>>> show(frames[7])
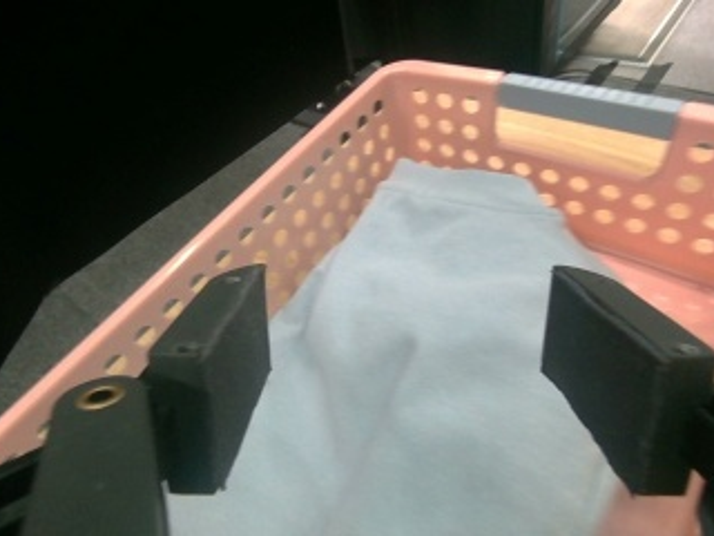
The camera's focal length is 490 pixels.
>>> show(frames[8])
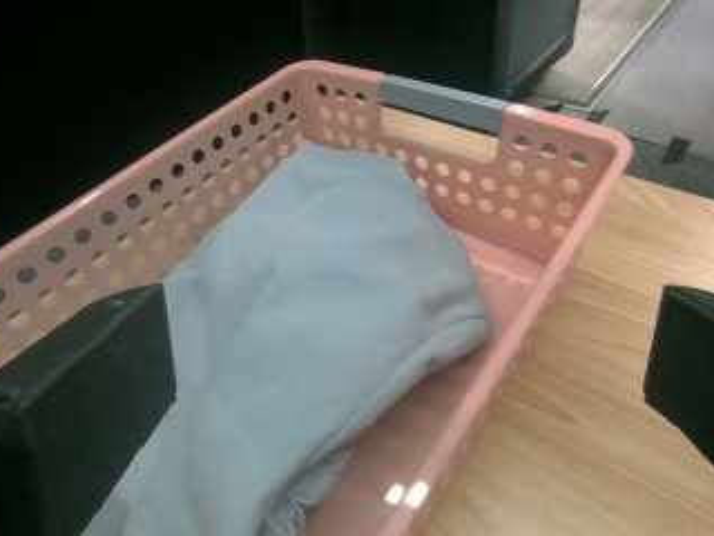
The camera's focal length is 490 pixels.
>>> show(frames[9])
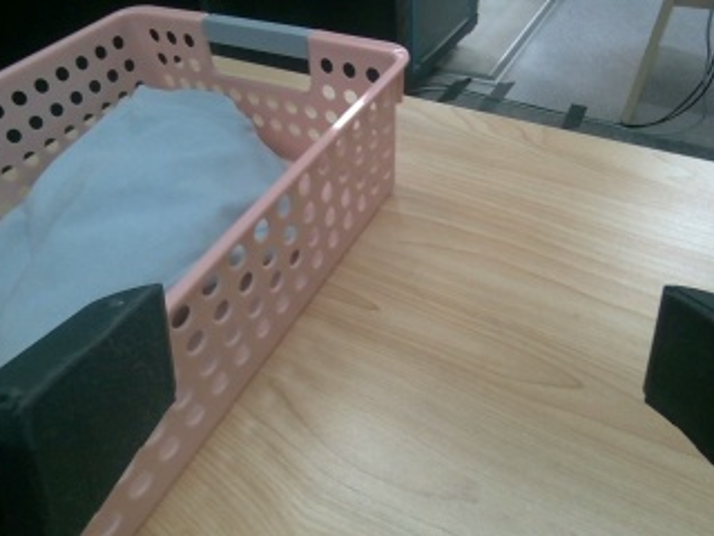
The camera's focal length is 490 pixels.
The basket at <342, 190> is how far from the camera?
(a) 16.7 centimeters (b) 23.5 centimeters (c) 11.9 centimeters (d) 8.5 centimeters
b

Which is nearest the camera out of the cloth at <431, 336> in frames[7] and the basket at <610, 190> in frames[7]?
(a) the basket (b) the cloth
b

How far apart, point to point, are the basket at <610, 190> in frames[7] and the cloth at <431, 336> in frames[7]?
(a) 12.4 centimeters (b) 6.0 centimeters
a

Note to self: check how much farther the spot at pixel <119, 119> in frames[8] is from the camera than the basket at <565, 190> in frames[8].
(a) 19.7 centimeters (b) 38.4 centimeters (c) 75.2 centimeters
c

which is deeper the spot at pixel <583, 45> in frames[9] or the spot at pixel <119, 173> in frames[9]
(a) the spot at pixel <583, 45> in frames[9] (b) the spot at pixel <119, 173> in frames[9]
a

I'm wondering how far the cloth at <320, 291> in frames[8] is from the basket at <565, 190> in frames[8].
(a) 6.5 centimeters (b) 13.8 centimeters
b

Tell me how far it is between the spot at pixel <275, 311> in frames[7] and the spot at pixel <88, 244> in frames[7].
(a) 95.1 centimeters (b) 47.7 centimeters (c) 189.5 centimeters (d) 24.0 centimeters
a

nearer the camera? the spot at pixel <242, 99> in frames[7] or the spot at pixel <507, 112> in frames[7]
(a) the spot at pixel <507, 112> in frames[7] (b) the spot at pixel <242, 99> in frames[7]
a

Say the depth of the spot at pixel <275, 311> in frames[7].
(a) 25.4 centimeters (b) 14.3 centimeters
a

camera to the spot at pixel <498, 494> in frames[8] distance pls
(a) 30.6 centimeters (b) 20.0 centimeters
b

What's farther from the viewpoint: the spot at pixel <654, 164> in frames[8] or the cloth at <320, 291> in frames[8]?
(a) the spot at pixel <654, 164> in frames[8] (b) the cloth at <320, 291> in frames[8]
a

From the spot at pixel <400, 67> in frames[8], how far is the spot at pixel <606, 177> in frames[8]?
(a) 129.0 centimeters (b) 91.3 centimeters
a

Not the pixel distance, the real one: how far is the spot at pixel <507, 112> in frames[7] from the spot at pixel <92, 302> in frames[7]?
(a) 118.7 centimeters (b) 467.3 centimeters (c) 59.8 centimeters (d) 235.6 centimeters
a

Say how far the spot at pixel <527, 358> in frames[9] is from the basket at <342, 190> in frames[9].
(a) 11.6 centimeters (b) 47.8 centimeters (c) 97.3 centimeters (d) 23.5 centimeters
a

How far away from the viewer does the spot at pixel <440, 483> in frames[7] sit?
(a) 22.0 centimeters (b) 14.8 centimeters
b

